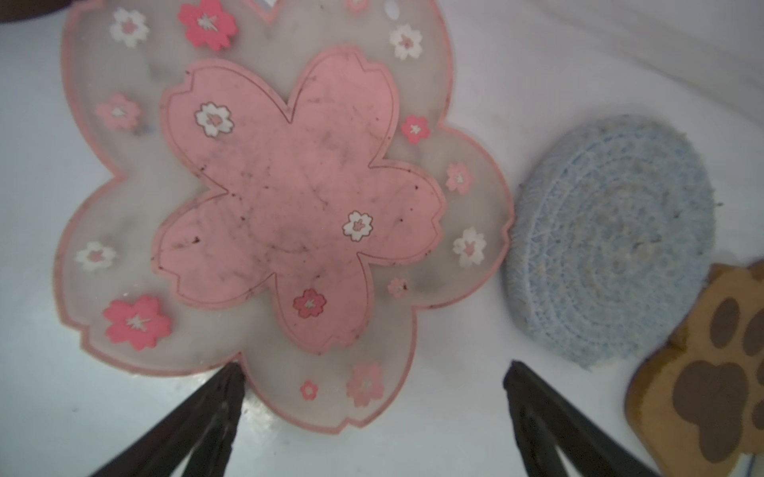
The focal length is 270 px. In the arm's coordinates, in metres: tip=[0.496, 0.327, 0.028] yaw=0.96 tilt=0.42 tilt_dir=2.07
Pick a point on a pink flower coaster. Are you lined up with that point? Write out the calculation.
Pink flower coaster: pixel (289, 198)
Where the gripper would land: (363, 359)
Gap right in the image ≈ -0.026 m
Gap up in the image ≈ 0.058 m
Image right, in the arm's axes = (cos(yaw), sin(yaw)) = (cos(0.96), sin(0.96)) = (0.574, 0.819)
Image up, in the arm's axes = (-sin(yaw), cos(yaw)) = (-0.819, 0.574)
Move = gap right × image right + gap up × image up = -0.026 × (0.574, 0.819) + 0.058 × (-0.819, 0.574) = (-0.062, 0.012) m
Target = tip + move = (0.496, 0.327) + (-0.062, 0.012) = (0.434, 0.339) m
Distance to move = √((-0.062)² + 0.012²) = 0.063 m
Lined up (within 0.02 m)? 0.063 ≥ 0.02, so no
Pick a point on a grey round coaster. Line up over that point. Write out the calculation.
Grey round coaster: pixel (612, 235)
Where the gripper would land: (363, 359)
Gap right in the image ≈ 0.110 m
Gap up in the image ≈ 0.043 m
Image right, in the arm's axes = (cos(yaw), sin(yaw)) = (cos(0.96), sin(0.96)) = (0.574, 0.819)
Image up, in the arm's axes = (-sin(yaw), cos(yaw)) = (-0.819, 0.574)
Move = gap right × image right + gap up × image up = 0.110 × (0.574, 0.819) + 0.043 × (-0.819, 0.574) = (0.028, 0.115) m
Target = tip + move = (0.496, 0.327) + (0.028, 0.115) = (0.524, 0.442) m
Distance to move = √(0.028² + 0.115²) = 0.118 m
Lined up before moving (within 0.02 m)? 0.118 ≥ 0.02, so no
